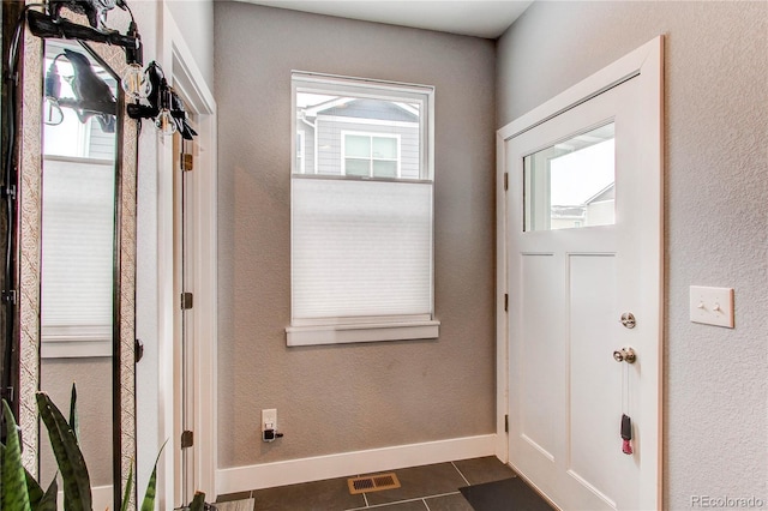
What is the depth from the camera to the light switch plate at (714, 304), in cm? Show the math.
Edge pixels: (689, 307), (734, 307)
Physical span across the line of sight: about 14.3 cm
Span in the image = 734 - 689 = 45 px
Focal length: about 370 px
Distance from the camera = focal length * physical span / span in the image = 370 * 14.3 / 45 = 117.6 cm
